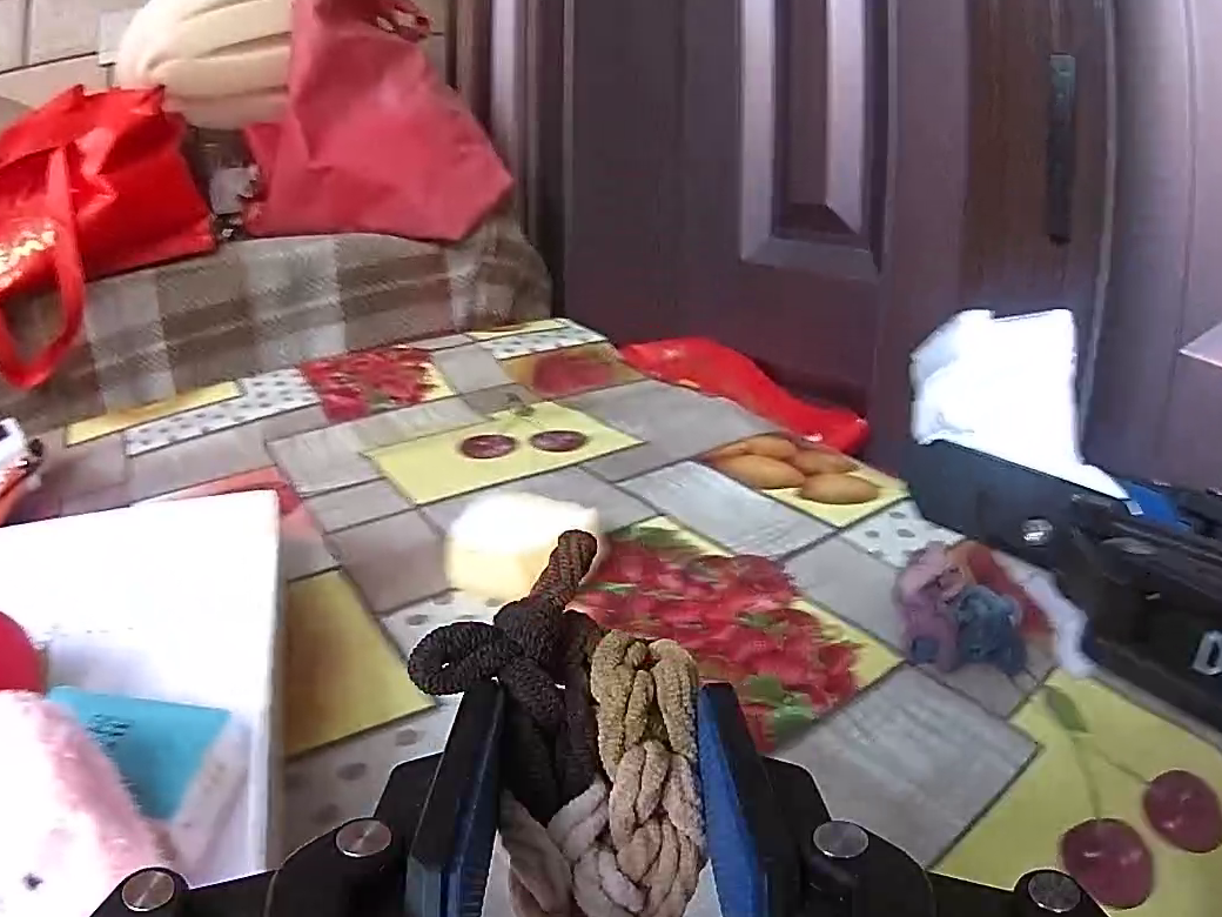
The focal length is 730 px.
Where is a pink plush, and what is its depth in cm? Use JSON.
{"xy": [31, 835], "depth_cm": 11.8}
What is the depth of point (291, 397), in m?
0.543
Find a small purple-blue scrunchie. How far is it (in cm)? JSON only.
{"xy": [959, 606], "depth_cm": 26.0}
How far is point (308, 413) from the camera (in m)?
0.523
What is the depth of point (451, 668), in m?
0.117
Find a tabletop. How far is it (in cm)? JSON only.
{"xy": [900, 764], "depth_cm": 22.1}
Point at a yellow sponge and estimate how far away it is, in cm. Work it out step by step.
Pixel: (507, 541)
Edge pixels: (451, 587), (556, 499)
Size in the image = √((556 - 451)² + (587 - 499)²) = 137 px
Real size ≈ 6.3 cm
Distance from the camera = focal length · real size / size in the image = 730 · 6.3 / 137 = 33.6 cm
